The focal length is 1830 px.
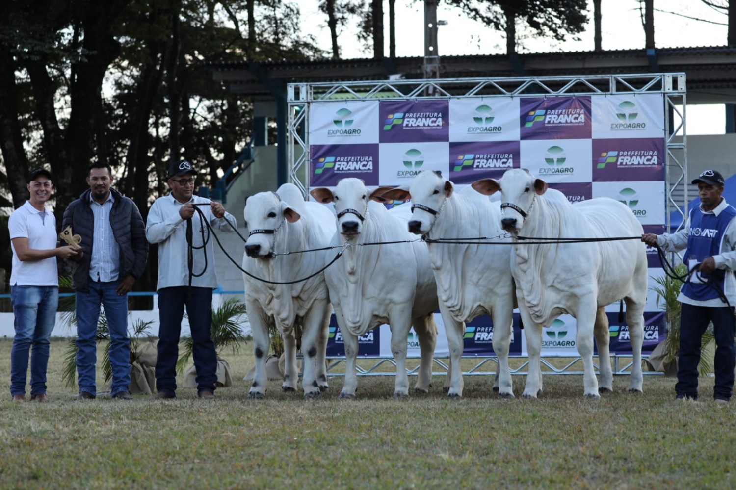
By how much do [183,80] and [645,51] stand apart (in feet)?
68.0

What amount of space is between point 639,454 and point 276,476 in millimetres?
2297

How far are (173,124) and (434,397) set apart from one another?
118 ft

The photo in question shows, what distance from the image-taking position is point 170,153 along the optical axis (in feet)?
184

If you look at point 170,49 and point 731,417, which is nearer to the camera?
point 731,417

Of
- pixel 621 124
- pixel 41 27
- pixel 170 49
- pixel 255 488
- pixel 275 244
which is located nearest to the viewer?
pixel 255 488

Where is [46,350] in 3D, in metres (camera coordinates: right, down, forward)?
(-2.94, 0.97, 16.73)

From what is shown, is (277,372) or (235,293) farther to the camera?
(235,293)

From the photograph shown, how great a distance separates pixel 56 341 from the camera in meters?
40.0

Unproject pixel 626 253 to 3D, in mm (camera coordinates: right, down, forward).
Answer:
(2687, 87, 18975)

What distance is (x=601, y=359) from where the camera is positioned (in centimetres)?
1956

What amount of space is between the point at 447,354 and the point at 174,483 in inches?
536

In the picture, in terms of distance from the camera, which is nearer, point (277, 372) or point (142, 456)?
point (142, 456)

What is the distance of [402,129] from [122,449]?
495 inches

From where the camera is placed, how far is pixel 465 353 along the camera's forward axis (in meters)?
23.3

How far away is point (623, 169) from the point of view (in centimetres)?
2308

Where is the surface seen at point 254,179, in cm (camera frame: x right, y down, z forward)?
(-343, -199, 5521)

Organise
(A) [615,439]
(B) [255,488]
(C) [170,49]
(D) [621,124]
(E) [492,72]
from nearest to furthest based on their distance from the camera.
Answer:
(B) [255,488], (A) [615,439], (D) [621,124], (E) [492,72], (C) [170,49]

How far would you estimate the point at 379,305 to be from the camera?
17612 mm

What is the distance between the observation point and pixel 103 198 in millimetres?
17348

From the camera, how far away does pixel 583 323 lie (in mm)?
17011

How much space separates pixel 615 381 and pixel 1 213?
159 feet

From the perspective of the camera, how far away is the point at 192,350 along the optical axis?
59.8ft
